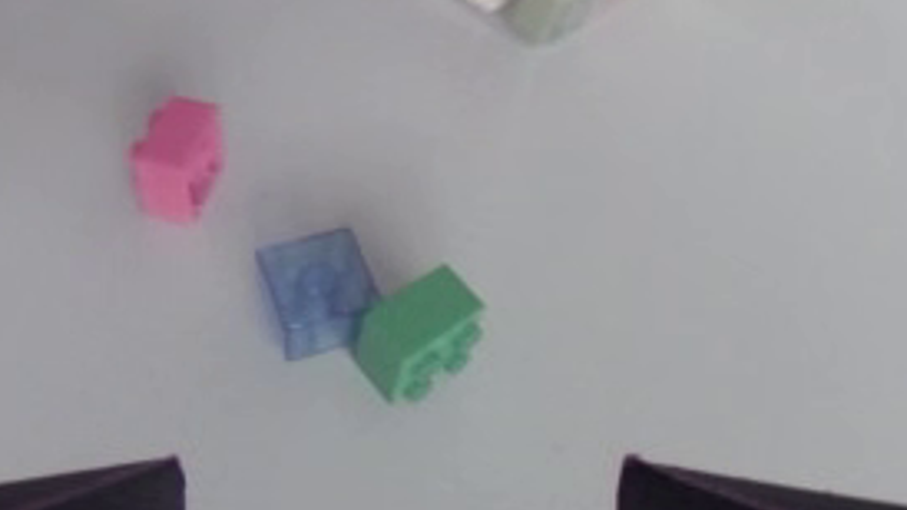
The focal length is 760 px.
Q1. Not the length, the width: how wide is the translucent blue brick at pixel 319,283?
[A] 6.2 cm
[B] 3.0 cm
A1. B

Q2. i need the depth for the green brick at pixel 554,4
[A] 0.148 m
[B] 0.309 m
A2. B

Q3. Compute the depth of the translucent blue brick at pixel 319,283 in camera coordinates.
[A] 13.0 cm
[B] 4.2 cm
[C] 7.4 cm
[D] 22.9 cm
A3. D

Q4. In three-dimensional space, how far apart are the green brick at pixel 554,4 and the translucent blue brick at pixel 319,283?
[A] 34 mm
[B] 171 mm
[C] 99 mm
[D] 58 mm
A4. B

